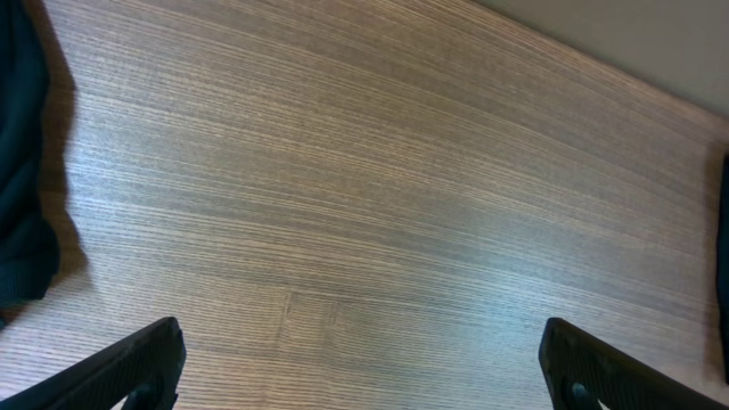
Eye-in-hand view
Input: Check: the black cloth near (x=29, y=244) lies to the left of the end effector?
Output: yes
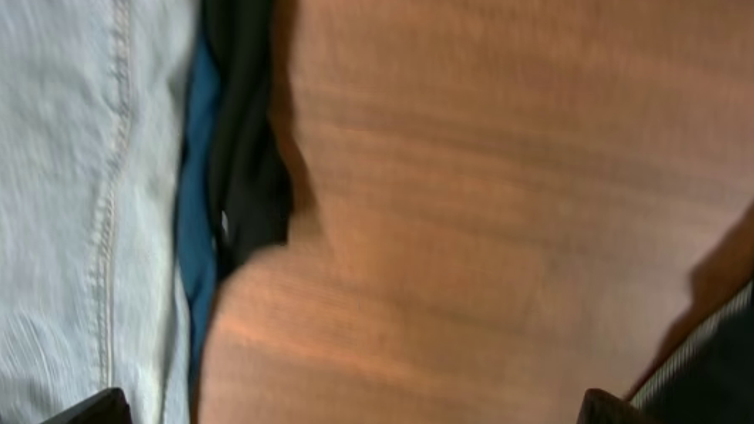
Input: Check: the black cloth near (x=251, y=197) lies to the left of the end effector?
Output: yes
